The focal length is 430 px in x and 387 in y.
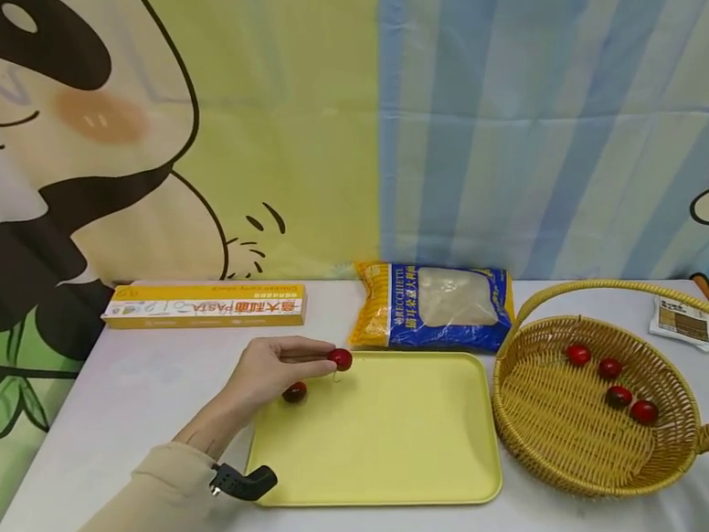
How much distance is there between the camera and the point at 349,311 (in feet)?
2.284

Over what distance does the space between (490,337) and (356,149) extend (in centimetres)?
35.1

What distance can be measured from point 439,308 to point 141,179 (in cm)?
44.6

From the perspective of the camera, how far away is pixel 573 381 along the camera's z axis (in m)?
0.574

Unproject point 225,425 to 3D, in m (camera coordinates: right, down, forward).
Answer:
(-0.128, 0.179, 0.446)

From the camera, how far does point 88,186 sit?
23.78 inches

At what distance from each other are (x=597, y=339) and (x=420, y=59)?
470mm

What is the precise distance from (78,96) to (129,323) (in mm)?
332

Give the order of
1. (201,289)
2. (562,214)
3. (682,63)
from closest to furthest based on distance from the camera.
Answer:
1. (682,63)
2. (562,214)
3. (201,289)

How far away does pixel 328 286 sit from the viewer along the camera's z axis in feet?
2.331

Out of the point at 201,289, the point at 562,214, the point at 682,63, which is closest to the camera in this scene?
the point at 682,63

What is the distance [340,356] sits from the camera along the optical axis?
542mm

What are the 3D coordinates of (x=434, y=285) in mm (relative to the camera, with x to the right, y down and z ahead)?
(127, 33, 669)

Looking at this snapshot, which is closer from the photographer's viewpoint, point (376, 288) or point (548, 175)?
point (548, 175)

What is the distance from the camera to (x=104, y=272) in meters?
0.742

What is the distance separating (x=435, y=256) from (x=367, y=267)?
114 millimetres

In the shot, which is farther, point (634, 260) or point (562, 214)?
point (634, 260)

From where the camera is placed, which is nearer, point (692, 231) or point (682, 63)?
point (682, 63)

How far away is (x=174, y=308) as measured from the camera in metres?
0.671

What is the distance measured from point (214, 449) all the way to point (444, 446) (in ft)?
0.876

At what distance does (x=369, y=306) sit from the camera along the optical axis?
0.649 m

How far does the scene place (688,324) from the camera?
63.5 cm

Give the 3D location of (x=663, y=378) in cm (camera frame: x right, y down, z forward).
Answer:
(41.3, 16.7, 51.8)
